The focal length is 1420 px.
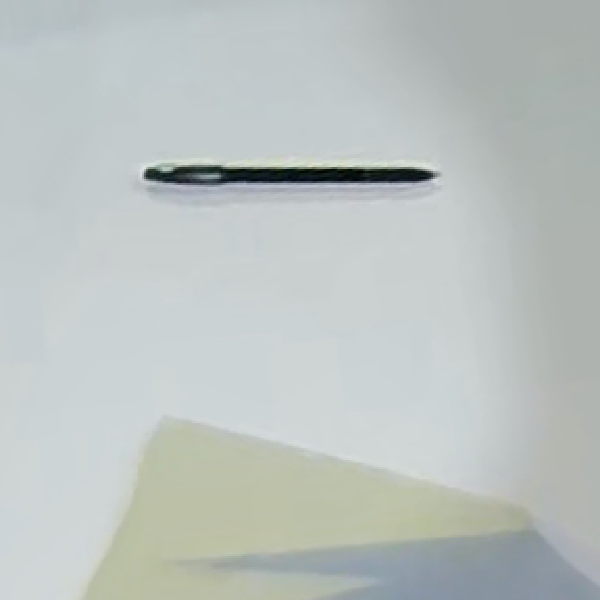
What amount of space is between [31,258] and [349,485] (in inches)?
7.87

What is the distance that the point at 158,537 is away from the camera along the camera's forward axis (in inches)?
24.10

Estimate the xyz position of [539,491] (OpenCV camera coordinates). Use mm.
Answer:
(109, 87, 645)

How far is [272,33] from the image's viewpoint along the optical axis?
2.520 ft

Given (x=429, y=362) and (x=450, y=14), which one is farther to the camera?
(x=450, y=14)

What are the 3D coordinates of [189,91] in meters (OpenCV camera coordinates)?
(-0.058, -0.110, 0.750)

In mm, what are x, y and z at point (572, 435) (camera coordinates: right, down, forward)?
(126, 63, 660)

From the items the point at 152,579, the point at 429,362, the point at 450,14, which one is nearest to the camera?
the point at 152,579

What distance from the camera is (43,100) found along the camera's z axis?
741 millimetres

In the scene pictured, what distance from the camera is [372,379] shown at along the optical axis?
680 mm

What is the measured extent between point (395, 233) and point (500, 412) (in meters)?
0.110

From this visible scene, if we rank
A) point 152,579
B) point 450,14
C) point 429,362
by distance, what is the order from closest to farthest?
point 152,579
point 429,362
point 450,14

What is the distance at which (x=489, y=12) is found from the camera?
0.778 m

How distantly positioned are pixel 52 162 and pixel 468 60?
8.95 inches

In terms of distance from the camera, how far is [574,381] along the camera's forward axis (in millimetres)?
672

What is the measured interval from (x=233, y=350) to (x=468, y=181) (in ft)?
0.504

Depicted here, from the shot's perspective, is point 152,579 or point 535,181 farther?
point 535,181

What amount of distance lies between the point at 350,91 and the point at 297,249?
0.099m

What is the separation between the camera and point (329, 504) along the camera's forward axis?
62.3 cm

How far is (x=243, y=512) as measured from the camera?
617mm

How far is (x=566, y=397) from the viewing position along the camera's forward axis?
669mm

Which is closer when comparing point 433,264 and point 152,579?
point 152,579

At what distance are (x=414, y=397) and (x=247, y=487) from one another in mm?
99
